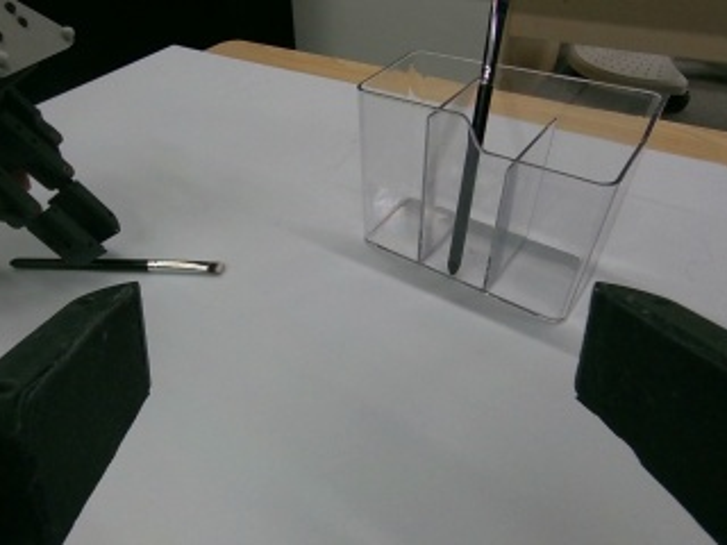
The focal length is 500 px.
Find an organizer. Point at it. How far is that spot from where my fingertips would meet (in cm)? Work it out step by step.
Where the fingertips would meet: pixel (356, 301), depth: about 11.2 cm
Organizer: pixel (571, 126), depth: about 24.6 cm
Forward = object depth - fingertip depth = 24.6 - 11.2 = 13.4 cm
Right of the fingertips: about 11.9 cm
Down from the fingertips: about -8.0 cm
Total distance = sqrt(forward^2 + right^2 + down^2) = sqrt(13.4^2 + 11.9^2 + (-8.0)^2) = 19.6 cm
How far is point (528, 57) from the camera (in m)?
1.563
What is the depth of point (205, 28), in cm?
147.4
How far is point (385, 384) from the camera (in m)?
0.238
